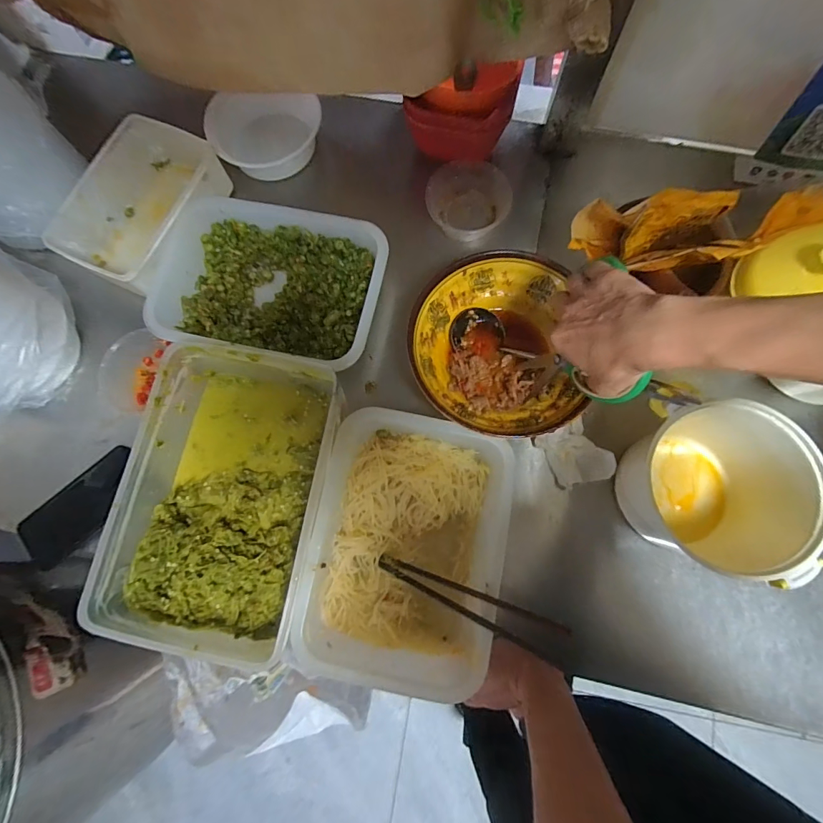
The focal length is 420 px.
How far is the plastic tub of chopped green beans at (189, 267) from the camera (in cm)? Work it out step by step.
Edges: (157, 262), (377, 303)
Physical size ~ 29.4 cm
Size in pixels = sqrt((377 - 157)**2 + (303 - 262)**2) = 224 px
Depth = focal length * physical size / size in pixels = 420 * 29.4 / 224 = 55.1 cm
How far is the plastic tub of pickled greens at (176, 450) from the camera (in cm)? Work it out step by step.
Edges: (247, 350), (171, 654)
Physical size ~ 36.6 cm
Size in pixels = sqrt((247 - 171)**2 + (654 - 350)**2) = 313 px
Depth = focal length * physical size / size in pixels = 420 * 36.6 / 313 = 49.1 cm
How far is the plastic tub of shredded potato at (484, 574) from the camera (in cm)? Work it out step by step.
Edges: (436, 418), (379, 689)
Physical size ~ 31.4 cm
Size in pixels = sqrt((436 - 379)**2 + (689 - 418)**2) = 277 px
Depth = focal length * physical size / size in pixels = 420 * 31.4 / 277 = 47.6 cm
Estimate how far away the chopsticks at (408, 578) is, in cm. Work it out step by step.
Edges: (378, 566), (557, 663)
Physical size ~ 21.9 cm
Size in pixels = sqrt((557 - 378)**2 + (663 - 566)**2) = 204 px
Depth = focal length * physical size / size in pixels = 420 * 21.9 / 204 = 45.1 cm
